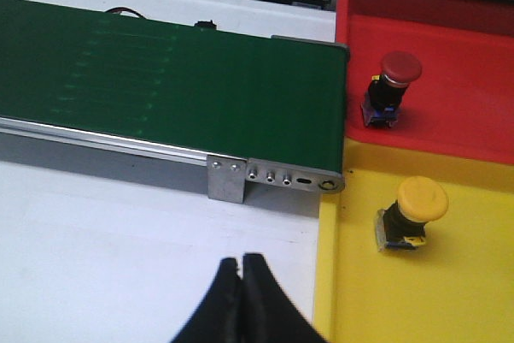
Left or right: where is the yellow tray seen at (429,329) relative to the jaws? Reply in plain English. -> The yellow tray seen at (429,329) is positioned to the gripper's right.
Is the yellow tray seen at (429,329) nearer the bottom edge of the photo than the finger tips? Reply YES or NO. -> YES.
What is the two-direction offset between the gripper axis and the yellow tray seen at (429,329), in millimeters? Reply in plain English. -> Aligning the claw with the yellow tray seen at (429,329) in the end effector's frame takes 148 mm to the right and 164 mm down.
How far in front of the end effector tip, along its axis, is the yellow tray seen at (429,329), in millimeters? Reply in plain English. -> Counting only the direction the gripper points, the yellow tray seen at (429,329) is ahead of the jaw tips by 177 mm.
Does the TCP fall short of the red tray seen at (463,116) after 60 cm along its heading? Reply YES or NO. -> NO
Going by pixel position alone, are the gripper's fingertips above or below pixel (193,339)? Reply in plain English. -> The gripper's fingertips appear above pixel (193,339) in the camera image.
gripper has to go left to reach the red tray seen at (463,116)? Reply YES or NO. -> NO
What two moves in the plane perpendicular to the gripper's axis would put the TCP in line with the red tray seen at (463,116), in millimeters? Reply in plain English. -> To line the gripper up with the red tray seen at (463,116) in its own frame, it should move 241 mm to the right and 33 mm down.
